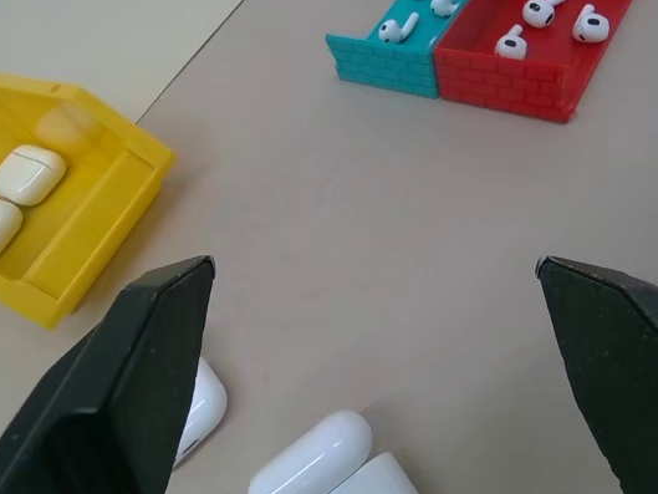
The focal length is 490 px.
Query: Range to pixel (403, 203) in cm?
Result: Close to 24.7cm.
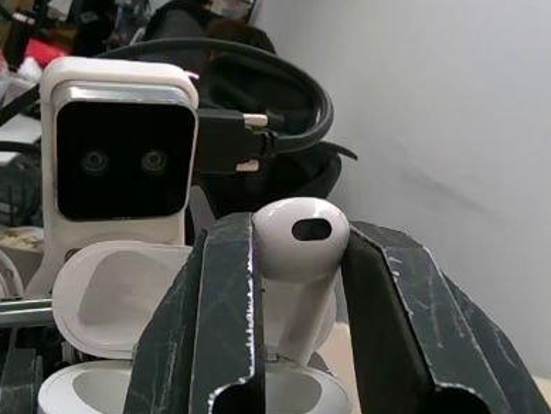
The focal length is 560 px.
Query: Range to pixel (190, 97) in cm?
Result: Close to 16.1cm.
